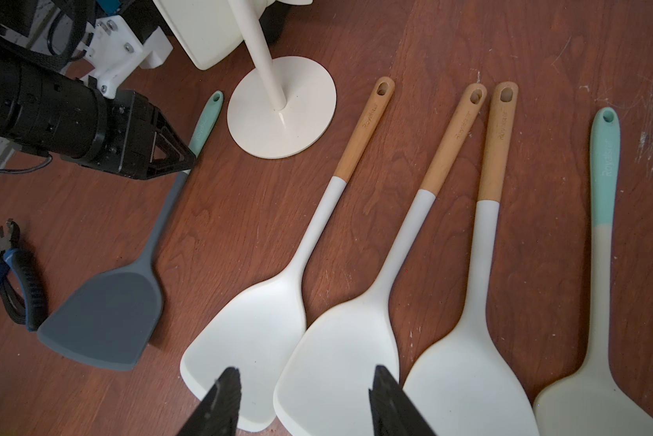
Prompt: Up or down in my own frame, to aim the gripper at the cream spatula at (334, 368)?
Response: Down.

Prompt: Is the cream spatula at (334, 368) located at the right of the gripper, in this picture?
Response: Yes.

